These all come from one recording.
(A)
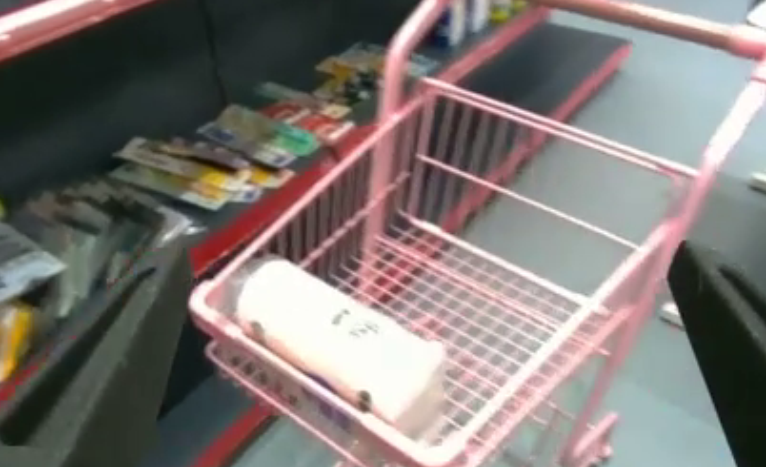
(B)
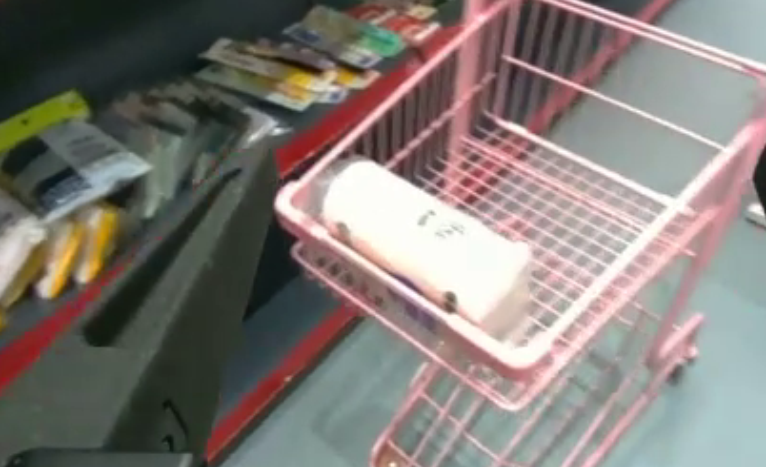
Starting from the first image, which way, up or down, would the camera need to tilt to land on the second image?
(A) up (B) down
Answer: B
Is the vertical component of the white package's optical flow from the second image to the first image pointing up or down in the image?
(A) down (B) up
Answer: A
